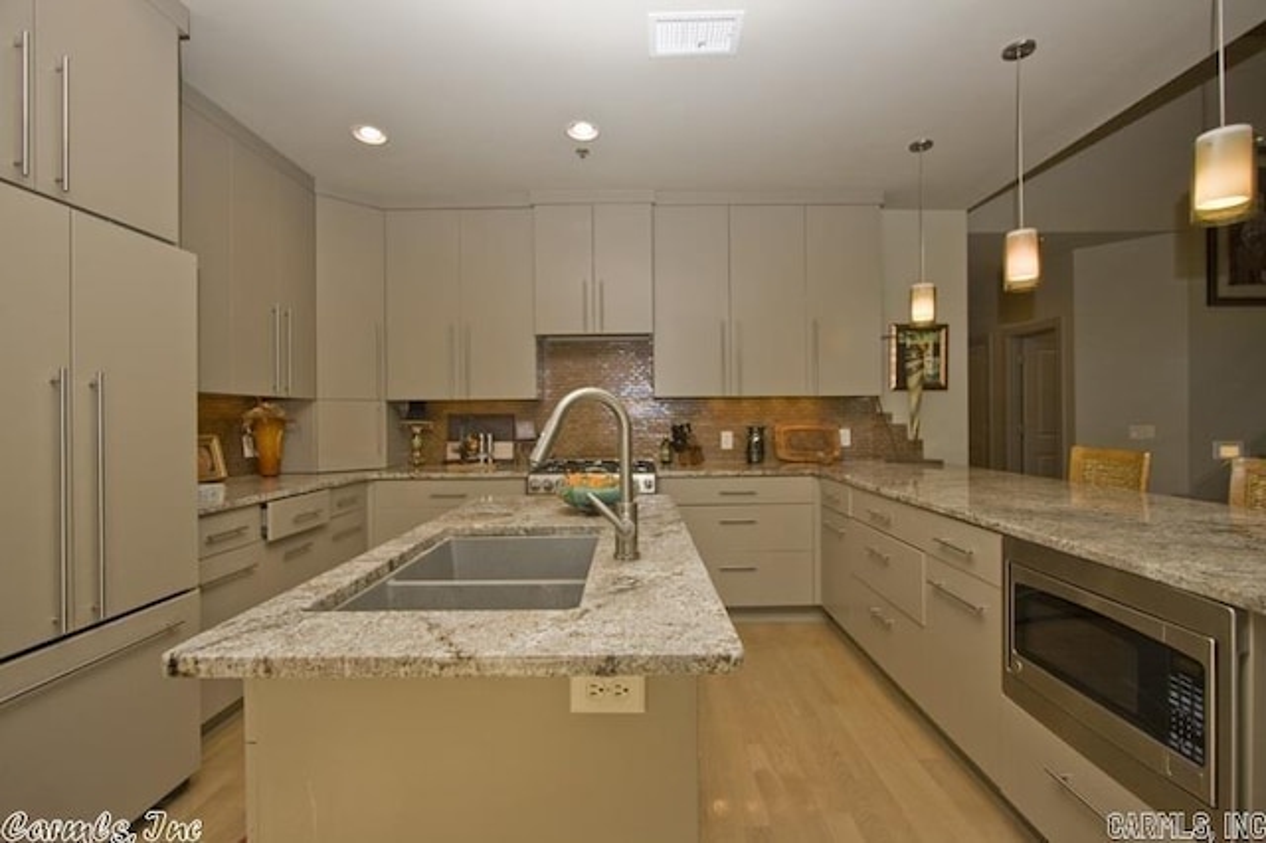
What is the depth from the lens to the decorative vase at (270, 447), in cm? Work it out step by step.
Edge pixels: (268, 418), (268, 477)
True span parallel to the image plane ≈ 31.2 cm
Span in pixels = 477 - 418 = 59 px
Focal length ≈ 610 px
Distance from the camera = focal length · true span / span in pixels = 610 · 31.2 / 59 = 322.6 cm
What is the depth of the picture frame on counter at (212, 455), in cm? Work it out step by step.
Edge pixels: (210, 434), (213, 482)
True span parallel to the image plane ≈ 22.7 cm
Span in pixels = √((213 - 210)² + (482 - 434)²) = 48 px
Distance from the camera = focal length · true span / span in pixels = 610 · 22.7 / 48 = 288.5 cm
